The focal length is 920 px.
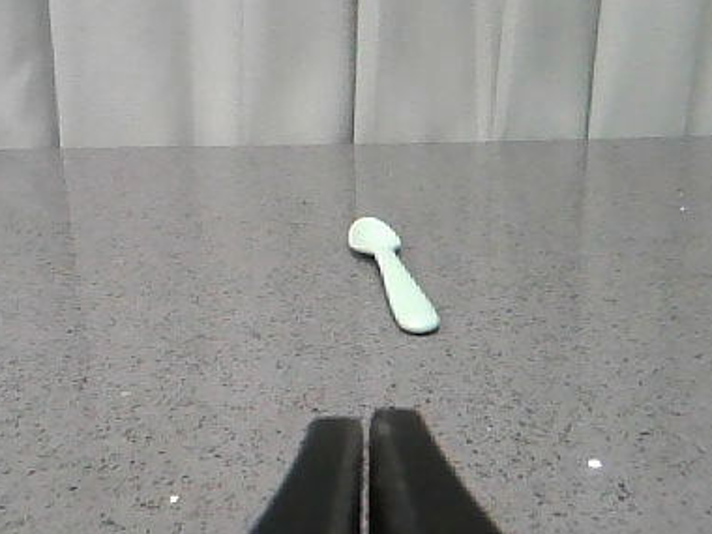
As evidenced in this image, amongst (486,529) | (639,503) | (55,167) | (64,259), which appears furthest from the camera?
(55,167)

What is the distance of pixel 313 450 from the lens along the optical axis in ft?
0.352

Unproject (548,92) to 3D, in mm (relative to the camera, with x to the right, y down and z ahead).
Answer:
(184, -167, 886)

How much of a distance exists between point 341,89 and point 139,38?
0.624 ft

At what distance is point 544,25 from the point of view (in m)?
0.861

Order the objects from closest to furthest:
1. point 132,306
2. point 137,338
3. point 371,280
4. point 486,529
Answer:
1. point 486,529
2. point 137,338
3. point 132,306
4. point 371,280

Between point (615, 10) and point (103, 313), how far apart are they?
58.4 cm

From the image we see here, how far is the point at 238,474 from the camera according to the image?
0.356 m

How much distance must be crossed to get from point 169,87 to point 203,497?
1.941ft

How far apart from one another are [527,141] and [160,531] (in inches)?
25.37

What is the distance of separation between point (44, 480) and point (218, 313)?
16.2 cm

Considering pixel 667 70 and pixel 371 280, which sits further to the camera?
pixel 667 70

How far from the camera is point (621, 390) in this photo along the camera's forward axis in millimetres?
418

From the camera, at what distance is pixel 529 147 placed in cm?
86.8

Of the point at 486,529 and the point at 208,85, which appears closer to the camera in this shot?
the point at 486,529

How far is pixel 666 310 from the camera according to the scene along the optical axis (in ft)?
1.657

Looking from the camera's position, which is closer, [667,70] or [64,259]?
[64,259]

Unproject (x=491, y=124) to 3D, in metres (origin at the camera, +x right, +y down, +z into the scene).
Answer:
(0.132, -0.138, 0.896)

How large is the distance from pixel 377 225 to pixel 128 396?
0.768 ft

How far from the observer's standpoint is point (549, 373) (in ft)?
1.425

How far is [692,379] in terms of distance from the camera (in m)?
0.428

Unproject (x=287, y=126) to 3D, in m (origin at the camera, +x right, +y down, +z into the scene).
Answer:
(-0.065, -0.134, 0.878)

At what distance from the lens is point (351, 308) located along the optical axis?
505mm
